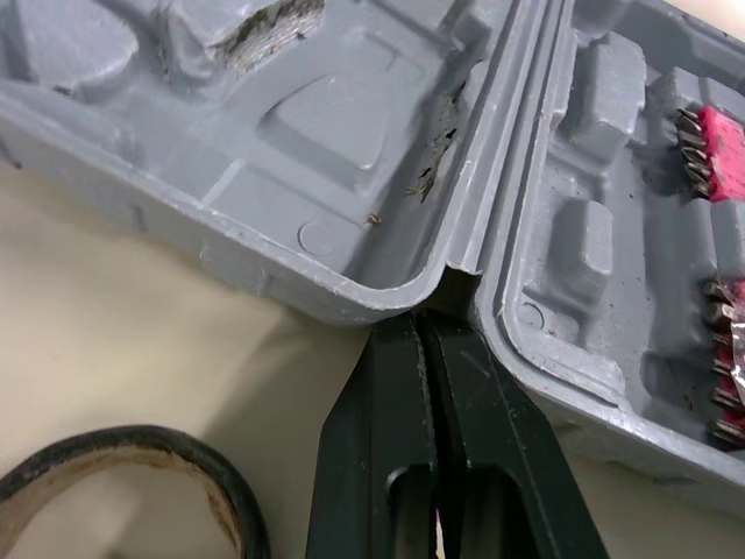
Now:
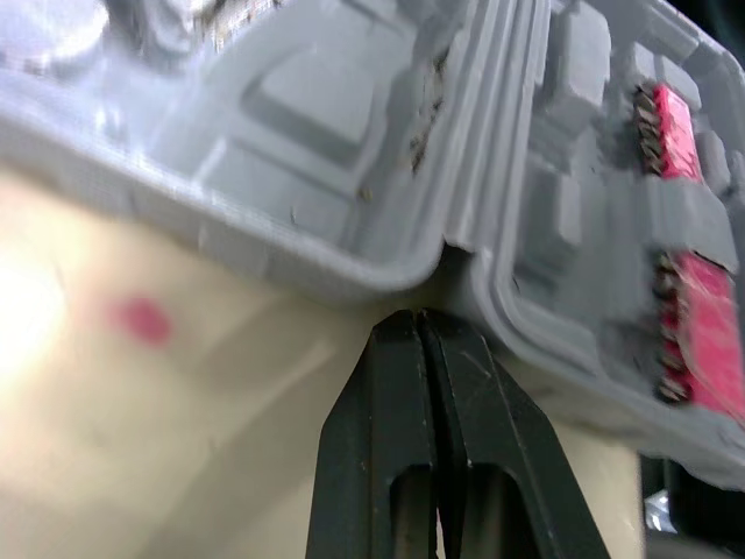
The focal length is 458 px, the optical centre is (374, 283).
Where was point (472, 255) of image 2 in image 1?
moved
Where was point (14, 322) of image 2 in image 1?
out of view
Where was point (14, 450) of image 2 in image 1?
out of view
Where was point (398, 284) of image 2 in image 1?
moved
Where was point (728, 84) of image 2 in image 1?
out of view
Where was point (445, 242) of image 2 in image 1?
moved
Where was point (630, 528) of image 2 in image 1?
out of view
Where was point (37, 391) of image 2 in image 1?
out of view
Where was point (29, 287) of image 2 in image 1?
out of view
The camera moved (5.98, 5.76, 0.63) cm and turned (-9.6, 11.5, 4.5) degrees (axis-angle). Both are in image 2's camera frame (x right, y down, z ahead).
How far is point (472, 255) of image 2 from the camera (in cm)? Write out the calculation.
In image 1: it moved, so can't triangulate
Estimated depth ≈ 8.8 cm
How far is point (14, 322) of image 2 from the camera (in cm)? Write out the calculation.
In image 1: out of view, so can't triangulate
Estimated depth ≈ 6.8 cm
